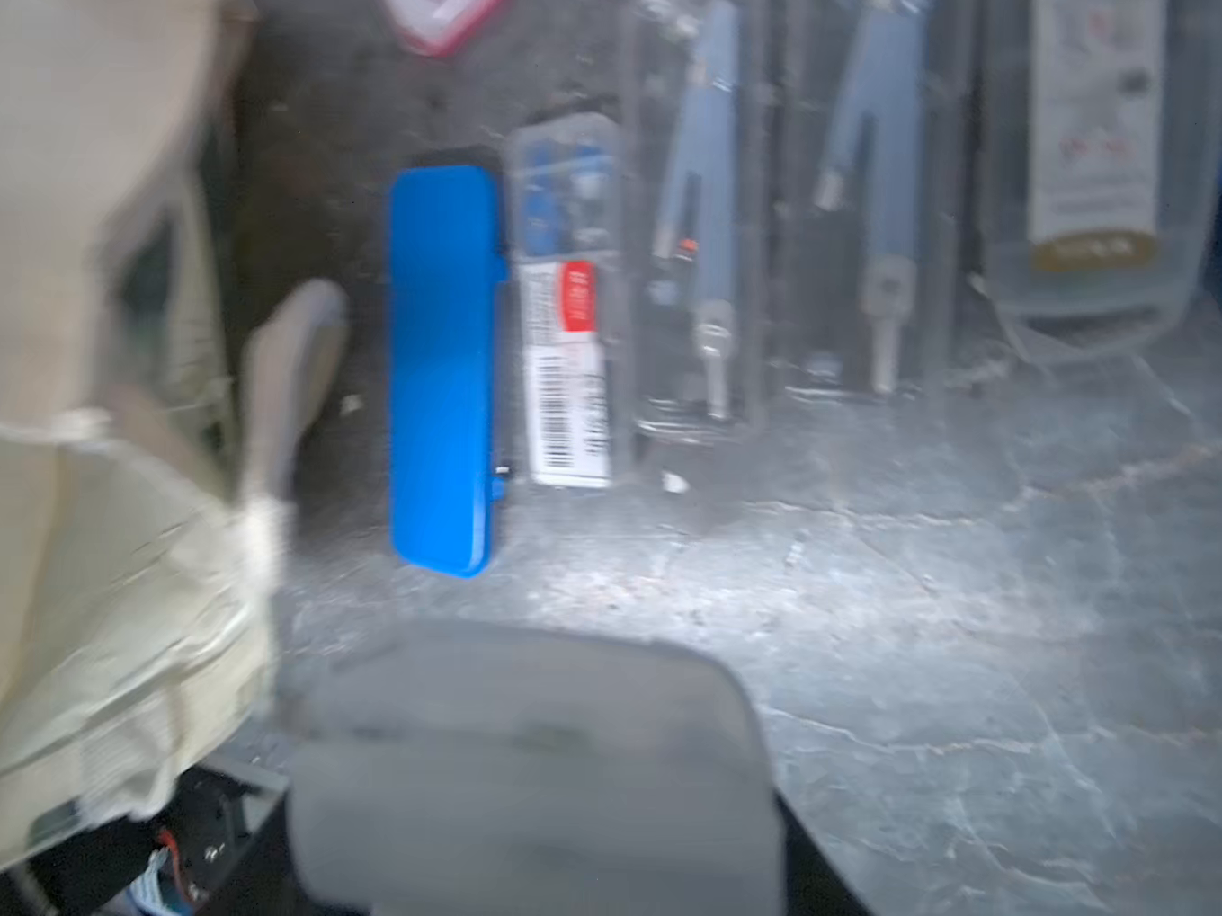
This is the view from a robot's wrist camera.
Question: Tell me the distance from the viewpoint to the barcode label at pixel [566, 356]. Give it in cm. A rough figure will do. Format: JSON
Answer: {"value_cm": 25}

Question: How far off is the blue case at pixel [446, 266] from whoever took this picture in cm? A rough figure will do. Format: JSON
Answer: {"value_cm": 26}

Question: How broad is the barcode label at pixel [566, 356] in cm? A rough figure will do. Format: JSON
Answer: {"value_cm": 4}

